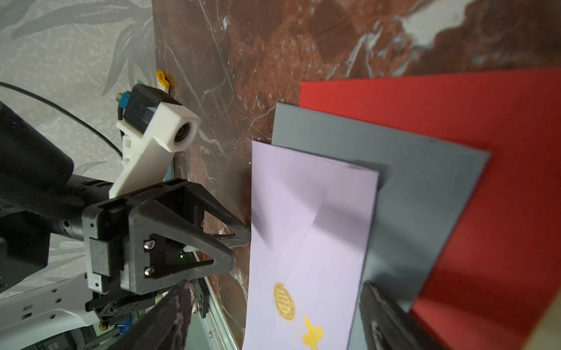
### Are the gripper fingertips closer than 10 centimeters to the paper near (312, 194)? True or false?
True.

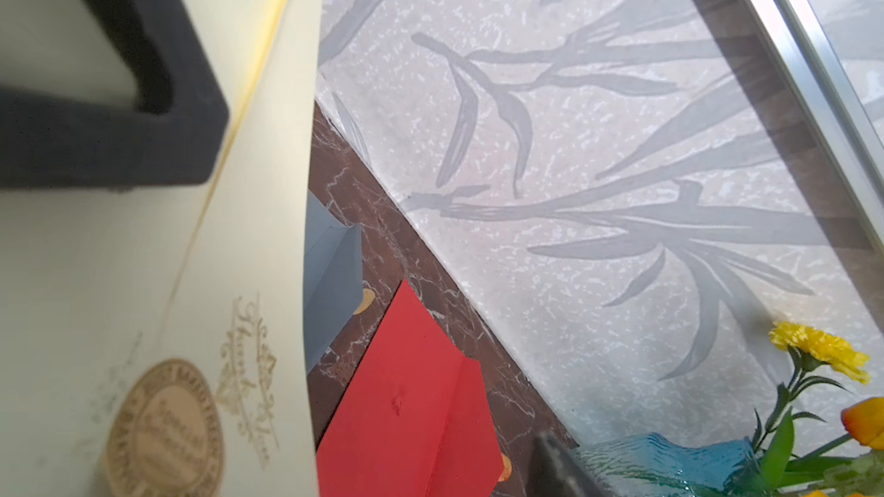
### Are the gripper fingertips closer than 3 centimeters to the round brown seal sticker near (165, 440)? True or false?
False.

